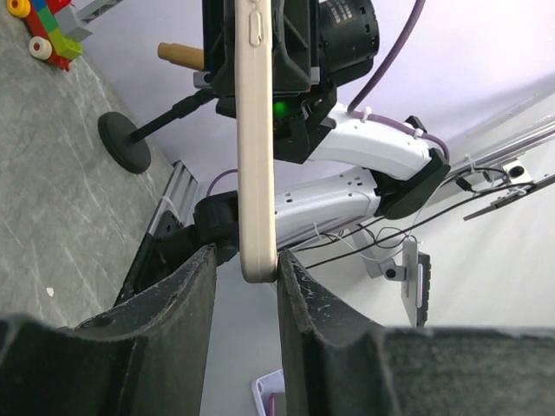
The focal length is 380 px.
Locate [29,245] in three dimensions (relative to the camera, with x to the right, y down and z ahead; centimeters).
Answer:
(-24.6, 3.7, 35.9)

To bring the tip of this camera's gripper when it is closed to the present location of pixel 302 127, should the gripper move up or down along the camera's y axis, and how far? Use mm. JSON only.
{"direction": "up", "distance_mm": 92}

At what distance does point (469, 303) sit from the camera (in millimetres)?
1320

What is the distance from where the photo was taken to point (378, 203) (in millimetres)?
527

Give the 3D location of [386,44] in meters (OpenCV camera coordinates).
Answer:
(0.207, -0.312, 0.721)

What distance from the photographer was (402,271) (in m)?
0.895

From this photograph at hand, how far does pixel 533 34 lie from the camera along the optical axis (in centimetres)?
76.9

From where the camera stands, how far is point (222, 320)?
0.660m

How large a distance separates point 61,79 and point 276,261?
561 mm

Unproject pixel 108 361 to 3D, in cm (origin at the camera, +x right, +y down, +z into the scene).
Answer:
(-2.1, 1.9, 4.6)

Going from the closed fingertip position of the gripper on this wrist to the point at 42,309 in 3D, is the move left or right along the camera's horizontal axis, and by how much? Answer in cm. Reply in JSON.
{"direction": "left", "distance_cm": 21.0}

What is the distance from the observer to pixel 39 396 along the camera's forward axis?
36mm

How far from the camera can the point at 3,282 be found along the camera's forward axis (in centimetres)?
31.7

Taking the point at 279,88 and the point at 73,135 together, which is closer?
the point at 279,88

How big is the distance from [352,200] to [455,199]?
0.358 m

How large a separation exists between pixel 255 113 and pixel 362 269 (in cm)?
110.5

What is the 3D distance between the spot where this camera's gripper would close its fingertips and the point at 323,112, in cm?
25.5

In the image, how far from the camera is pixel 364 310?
1.254 metres

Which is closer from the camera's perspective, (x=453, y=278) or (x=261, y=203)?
(x=261, y=203)

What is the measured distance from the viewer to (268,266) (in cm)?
10.8

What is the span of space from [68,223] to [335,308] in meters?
0.420

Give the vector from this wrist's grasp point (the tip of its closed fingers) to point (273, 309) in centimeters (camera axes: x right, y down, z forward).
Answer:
(0.2, 23.4, 77.9)

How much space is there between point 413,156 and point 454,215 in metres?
0.727

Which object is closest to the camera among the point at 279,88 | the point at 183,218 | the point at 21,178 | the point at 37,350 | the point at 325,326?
the point at 37,350

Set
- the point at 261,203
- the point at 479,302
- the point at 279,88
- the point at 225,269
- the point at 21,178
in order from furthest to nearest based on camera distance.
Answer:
the point at 479,302, the point at 225,269, the point at 21,178, the point at 279,88, the point at 261,203

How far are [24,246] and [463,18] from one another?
81.4cm

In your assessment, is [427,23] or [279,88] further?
[427,23]
